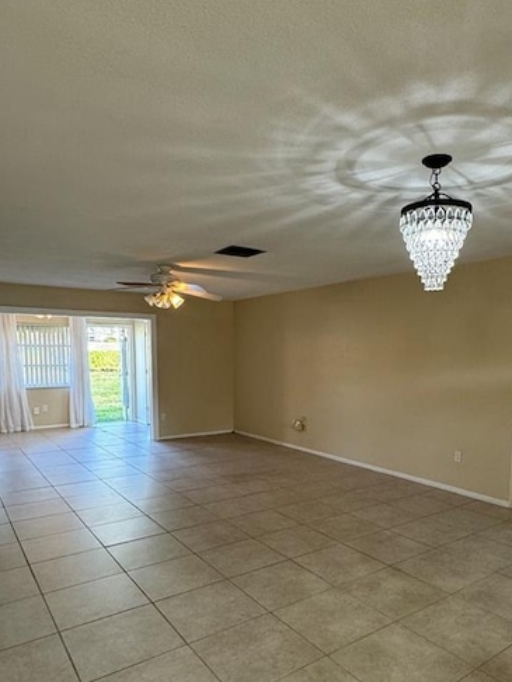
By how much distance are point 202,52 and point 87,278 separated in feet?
16.6

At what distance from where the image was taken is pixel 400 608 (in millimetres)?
2603

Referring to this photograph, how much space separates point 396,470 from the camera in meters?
5.53

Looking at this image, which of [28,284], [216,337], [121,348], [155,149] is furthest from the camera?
[121,348]

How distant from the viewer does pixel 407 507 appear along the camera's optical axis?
174 inches

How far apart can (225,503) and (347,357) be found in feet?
8.55

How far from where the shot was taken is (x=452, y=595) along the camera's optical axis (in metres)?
2.72

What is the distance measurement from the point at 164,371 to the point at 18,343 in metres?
2.77

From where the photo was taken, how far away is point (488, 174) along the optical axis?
2.50m

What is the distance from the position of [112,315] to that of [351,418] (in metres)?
3.94

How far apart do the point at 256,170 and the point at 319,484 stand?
3.75m

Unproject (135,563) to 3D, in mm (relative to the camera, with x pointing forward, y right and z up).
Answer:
(3333, -851, -1604)

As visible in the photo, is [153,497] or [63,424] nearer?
[153,497]

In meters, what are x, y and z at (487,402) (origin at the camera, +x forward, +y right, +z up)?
(4.57, 2.33, -0.63)

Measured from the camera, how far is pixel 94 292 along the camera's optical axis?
7502 mm

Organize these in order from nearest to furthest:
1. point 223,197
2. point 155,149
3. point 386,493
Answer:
point 155,149, point 223,197, point 386,493

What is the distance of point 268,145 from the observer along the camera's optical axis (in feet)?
7.44

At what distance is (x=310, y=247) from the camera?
4299 millimetres

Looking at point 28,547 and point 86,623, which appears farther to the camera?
point 28,547

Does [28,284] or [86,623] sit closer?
[86,623]

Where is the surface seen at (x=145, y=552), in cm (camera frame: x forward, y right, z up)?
(352, -82, -161)

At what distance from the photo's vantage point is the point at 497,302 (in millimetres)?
4529

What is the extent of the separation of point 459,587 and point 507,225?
99.3 inches
